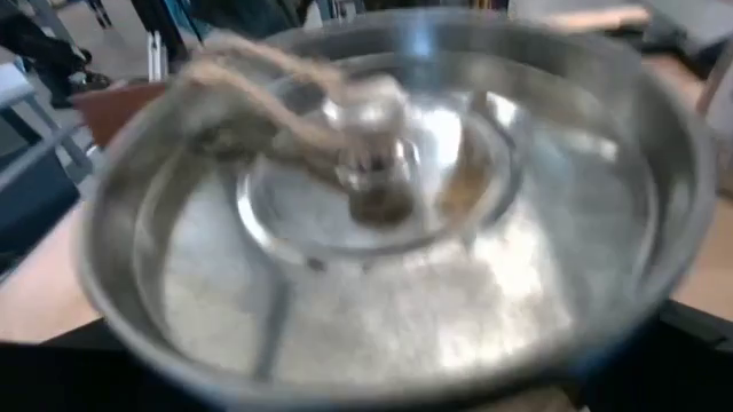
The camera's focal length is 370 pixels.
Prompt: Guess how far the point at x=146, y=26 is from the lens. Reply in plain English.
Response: From the viewpoint of this photo, the point at x=146, y=26 is 56.3 cm away.

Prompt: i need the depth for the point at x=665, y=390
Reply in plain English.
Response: Along the camera's viewing axis, the point at x=665, y=390 is 6.5 cm out.

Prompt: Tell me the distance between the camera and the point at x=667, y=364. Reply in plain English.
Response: From where the picture was taken, the point at x=667, y=364 is about 6.5 cm away.

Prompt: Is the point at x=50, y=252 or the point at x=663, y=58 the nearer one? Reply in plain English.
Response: Between the point at x=50, y=252 and the point at x=663, y=58, the lens is nearest to the point at x=50, y=252.

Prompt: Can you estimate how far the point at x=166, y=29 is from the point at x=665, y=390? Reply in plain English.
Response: Straight-line distance, the point at x=665, y=390 to the point at x=166, y=29: 68.6 cm.

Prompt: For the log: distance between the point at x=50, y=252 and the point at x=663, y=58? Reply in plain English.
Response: The distance of the point at x=50, y=252 from the point at x=663, y=58 is about 67.6 cm.

